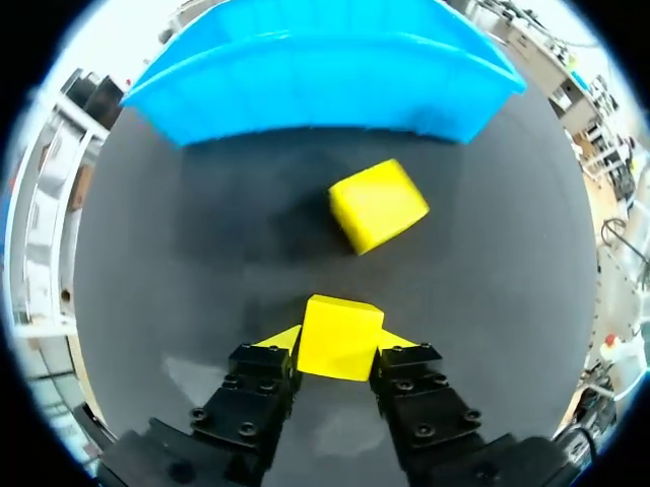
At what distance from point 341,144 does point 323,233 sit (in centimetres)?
5.9

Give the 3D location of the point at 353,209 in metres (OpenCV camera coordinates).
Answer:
(0.008, -0.015, 0.084)

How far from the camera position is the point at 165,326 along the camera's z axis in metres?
0.105

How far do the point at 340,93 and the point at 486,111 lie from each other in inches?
3.38

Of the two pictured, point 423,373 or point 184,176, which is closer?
point 423,373

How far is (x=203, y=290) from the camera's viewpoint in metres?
0.110

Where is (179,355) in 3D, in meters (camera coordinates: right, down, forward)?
(-0.105, 0.073, 0.103)

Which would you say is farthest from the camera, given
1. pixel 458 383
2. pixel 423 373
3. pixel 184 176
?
pixel 184 176

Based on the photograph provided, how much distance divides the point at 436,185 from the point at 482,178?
0.044m

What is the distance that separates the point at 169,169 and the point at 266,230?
107mm

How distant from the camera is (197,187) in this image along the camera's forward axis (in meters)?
0.120

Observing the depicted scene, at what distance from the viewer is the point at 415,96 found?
0.282ft

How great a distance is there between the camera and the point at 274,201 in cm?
11.8

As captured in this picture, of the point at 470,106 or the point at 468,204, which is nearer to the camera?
the point at 470,106

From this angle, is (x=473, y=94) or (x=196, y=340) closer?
(x=473, y=94)

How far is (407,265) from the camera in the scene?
0.368ft

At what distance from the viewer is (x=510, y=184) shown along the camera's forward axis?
121mm

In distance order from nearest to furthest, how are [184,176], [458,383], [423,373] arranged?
[423,373] → [458,383] → [184,176]

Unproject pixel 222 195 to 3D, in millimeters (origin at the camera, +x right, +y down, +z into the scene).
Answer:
(-70, -33, 118)

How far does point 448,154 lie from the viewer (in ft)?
0.403

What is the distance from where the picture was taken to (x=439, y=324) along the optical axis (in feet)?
0.352

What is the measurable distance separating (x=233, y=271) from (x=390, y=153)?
11.8 cm

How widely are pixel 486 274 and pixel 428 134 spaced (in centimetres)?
10.1
